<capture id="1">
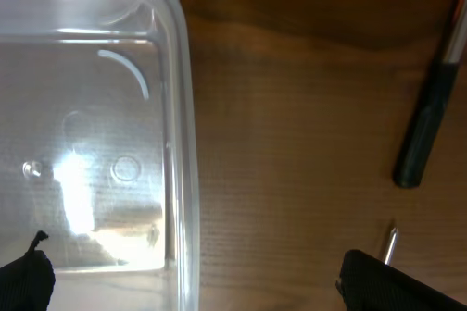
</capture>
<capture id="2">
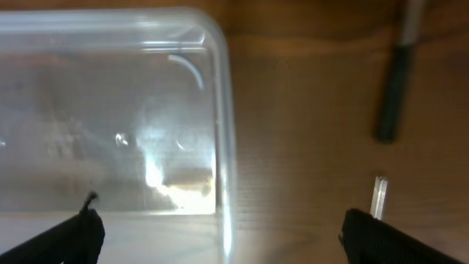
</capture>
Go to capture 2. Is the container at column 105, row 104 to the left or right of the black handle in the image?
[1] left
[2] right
1
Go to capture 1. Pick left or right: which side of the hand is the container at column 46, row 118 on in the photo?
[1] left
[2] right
1
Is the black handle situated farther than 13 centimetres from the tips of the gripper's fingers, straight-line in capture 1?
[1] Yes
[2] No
1
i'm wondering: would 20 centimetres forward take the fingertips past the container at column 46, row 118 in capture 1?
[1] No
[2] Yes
2
